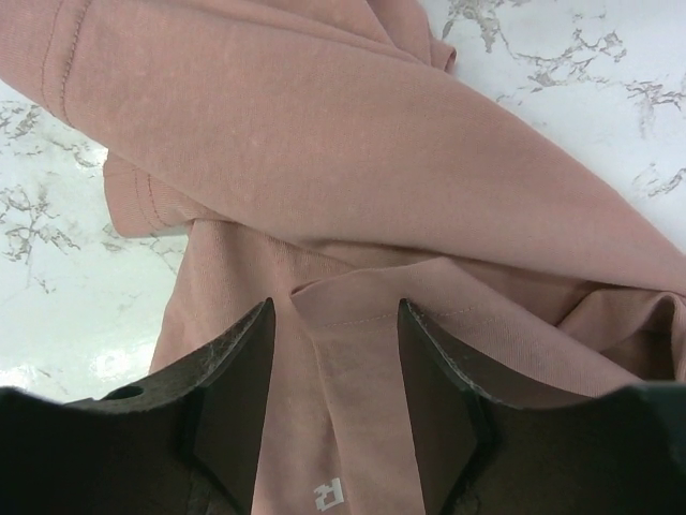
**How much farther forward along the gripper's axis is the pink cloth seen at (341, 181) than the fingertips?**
For the fingertips to be even with the pink cloth seen at (341, 181), the arm must advance 3.0 cm.

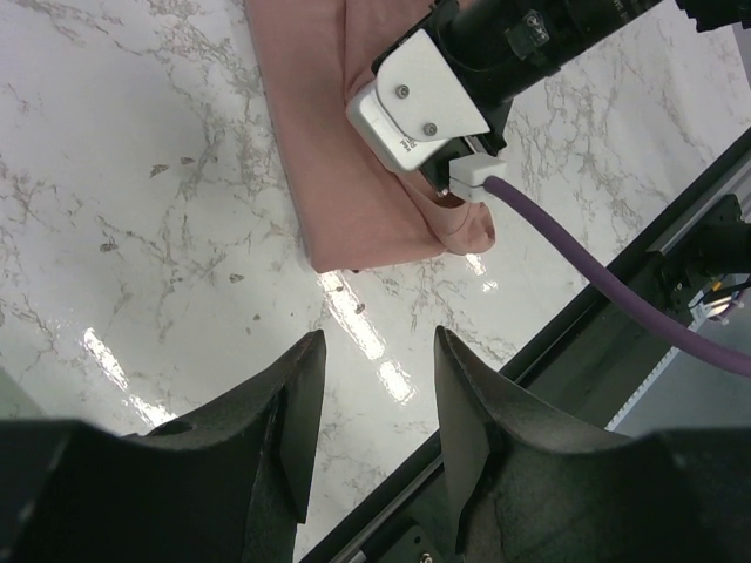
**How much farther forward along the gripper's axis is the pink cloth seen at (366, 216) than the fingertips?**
For the fingertips to be even with the pink cloth seen at (366, 216), the arm must advance 18.3 cm.

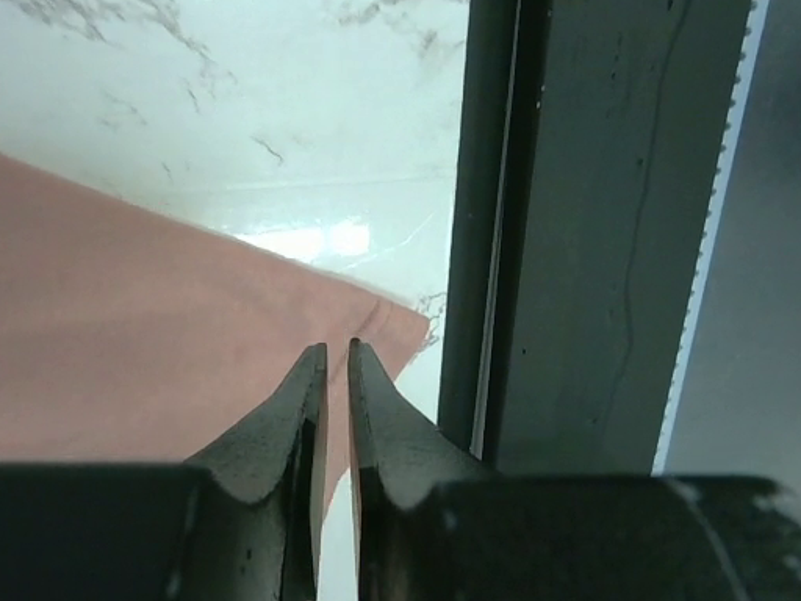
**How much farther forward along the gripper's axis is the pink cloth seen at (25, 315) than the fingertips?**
For the fingertips to be even with the pink cloth seen at (25, 315), the arm must advance 3.8 cm.

